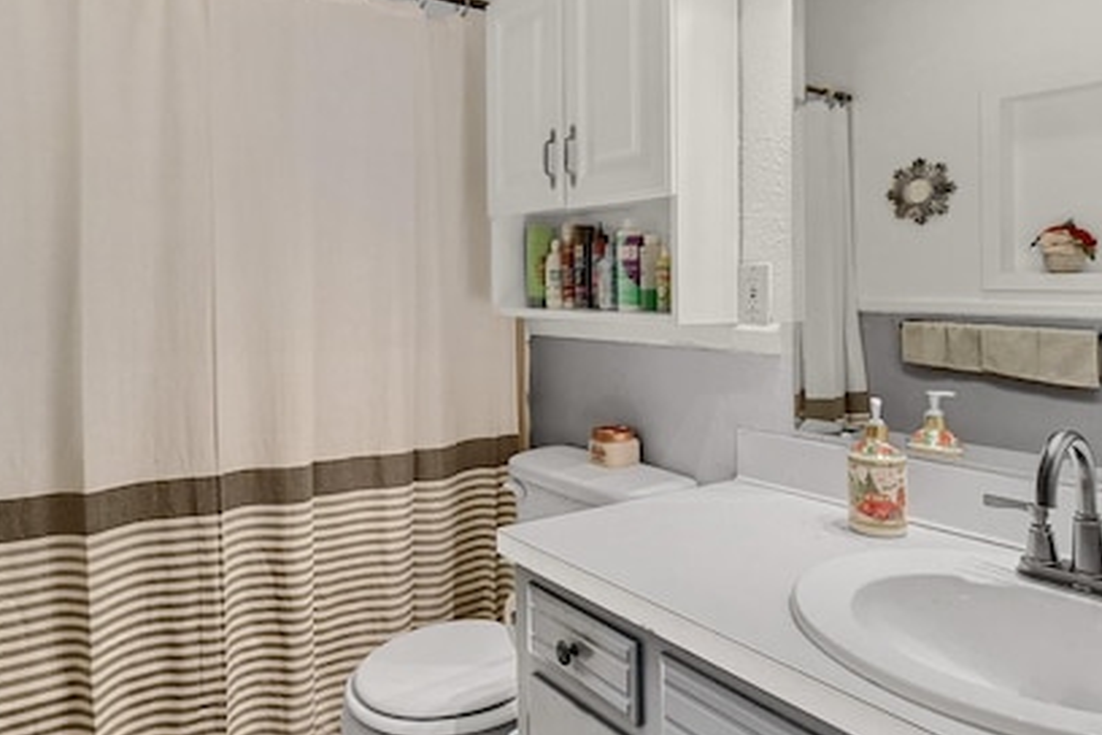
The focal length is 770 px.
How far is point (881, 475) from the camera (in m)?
1.249
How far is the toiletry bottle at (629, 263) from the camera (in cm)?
171.5
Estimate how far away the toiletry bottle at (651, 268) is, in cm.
169.1
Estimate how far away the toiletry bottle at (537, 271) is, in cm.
201.6
